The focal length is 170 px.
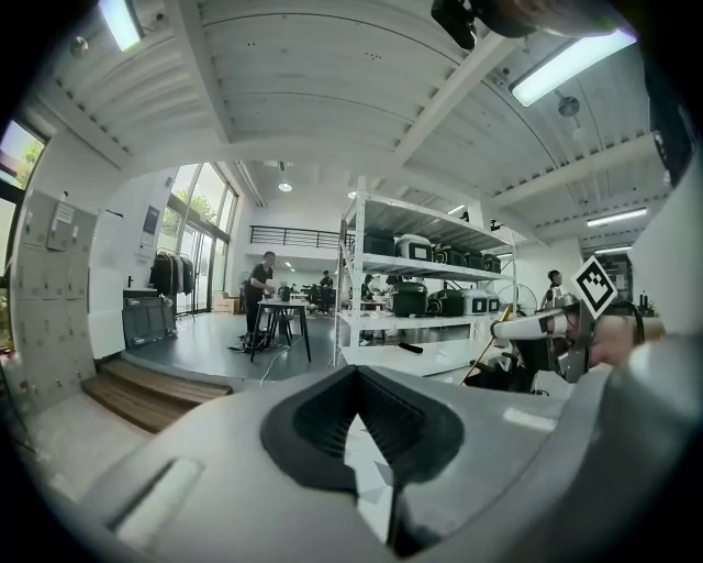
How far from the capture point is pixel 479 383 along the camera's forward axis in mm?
1034

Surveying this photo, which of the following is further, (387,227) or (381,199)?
(387,227)

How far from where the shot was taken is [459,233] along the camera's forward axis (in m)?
1.42

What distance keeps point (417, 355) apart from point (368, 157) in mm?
2105

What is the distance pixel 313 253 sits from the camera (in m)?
6.23

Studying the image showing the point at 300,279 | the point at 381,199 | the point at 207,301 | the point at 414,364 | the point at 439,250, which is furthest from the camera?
the point at 300,279

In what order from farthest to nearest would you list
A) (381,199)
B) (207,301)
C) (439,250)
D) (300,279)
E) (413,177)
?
(300,279) > (207,301) > (413,177) > (439,250) > (381,199)

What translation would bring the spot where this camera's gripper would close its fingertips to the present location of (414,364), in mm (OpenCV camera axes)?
(472, 589, 1069)

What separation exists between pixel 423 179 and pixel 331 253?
16.267 ft

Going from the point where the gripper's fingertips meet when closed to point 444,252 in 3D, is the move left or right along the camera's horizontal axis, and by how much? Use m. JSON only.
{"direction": "right", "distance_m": 0.753}

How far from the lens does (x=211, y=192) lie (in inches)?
139.37

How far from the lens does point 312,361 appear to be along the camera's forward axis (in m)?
1.97

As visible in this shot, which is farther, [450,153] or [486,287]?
[486,287]

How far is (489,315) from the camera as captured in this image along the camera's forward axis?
1353mm

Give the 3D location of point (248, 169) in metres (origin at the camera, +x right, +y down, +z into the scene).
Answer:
(-3.371, -3.644, 4.208)

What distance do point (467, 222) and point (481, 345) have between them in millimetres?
1367

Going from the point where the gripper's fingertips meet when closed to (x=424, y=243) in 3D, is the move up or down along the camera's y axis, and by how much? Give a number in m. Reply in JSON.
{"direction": "up", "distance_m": 0.368}

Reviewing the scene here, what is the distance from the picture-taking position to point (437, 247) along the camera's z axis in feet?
4.39

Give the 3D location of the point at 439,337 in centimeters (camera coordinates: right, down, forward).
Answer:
(194.2, 122.2, 337.9)

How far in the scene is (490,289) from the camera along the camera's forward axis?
1.86 meters

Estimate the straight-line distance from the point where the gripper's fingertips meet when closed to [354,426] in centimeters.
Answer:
54.6

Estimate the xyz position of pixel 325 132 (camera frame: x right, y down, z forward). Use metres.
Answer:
(-0.292, -1.588, 1.382)

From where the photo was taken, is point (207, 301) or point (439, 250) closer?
point (439, 250)

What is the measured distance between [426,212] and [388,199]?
0.32 m

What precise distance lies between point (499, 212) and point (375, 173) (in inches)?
90.76

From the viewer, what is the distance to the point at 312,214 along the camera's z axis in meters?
6.34

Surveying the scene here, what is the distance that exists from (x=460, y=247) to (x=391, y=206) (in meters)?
0.80
